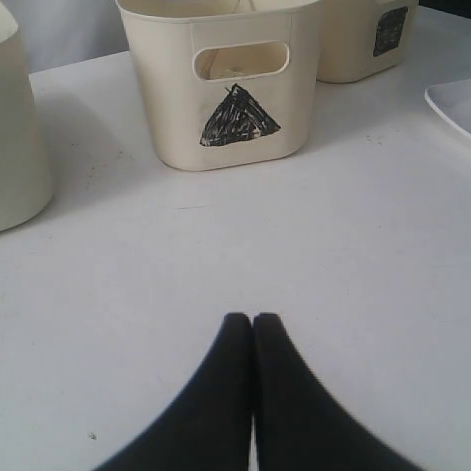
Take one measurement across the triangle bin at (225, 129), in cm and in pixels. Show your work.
True span ≈ 15.5 cm
Opposite edges: (141, 85), (314, 85)
Span in the image = 314 − 141 = 173 px
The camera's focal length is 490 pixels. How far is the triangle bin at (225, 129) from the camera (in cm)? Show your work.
Distance from the camera = focal length × true span ÷ span in the image = 490 × 15.5 ÷ 173 = 43.9 cm
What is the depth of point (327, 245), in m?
0.38
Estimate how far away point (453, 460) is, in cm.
24.1
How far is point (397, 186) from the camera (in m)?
0.44
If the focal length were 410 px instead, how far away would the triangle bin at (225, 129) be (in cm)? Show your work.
Distance from the camera = focal length × true span ÷ span in the image = 410 × 15.5 ÷ 173 = 36.7 cm
